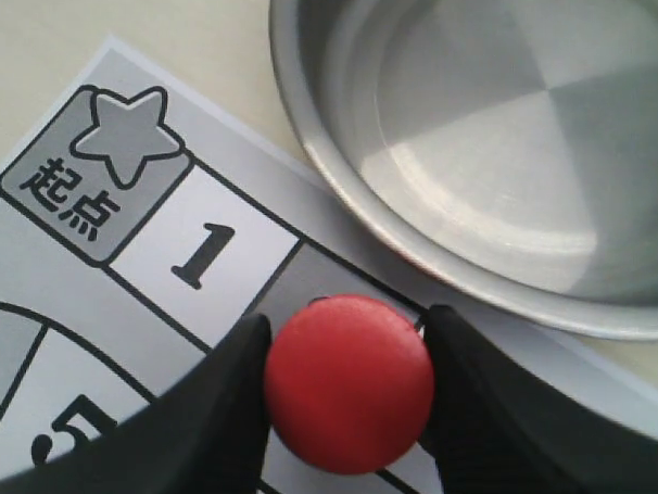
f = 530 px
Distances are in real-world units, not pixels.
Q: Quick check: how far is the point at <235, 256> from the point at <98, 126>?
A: Best guess: 0.068 meters.
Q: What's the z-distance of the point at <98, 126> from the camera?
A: Maybe 0.185 meters.
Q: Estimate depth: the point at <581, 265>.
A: Somewhere near 0.165 meters.
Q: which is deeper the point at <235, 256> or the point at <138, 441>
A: The point at <235, 256> is further away.
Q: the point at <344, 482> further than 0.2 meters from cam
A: No.
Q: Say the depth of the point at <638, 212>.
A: About 0.171 meters.
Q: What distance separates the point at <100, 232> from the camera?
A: It's 0.176 meters away.
